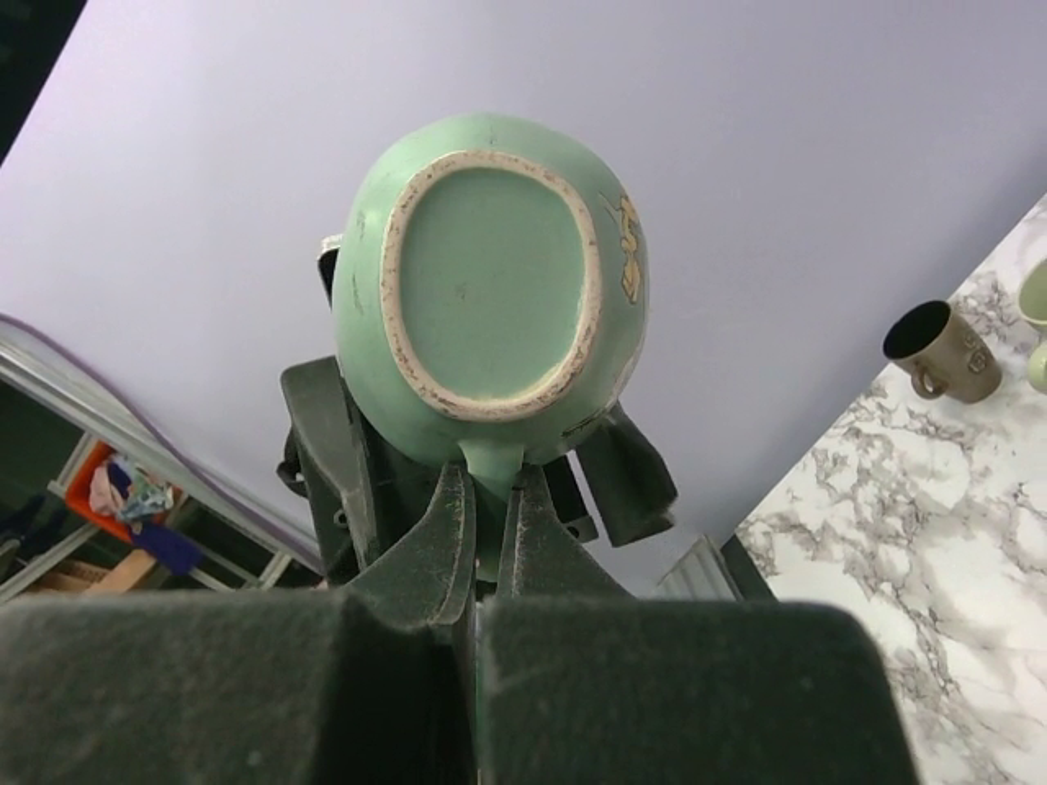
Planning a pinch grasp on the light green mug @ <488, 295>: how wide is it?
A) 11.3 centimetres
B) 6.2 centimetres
B

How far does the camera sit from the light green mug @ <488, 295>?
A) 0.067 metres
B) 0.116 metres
B

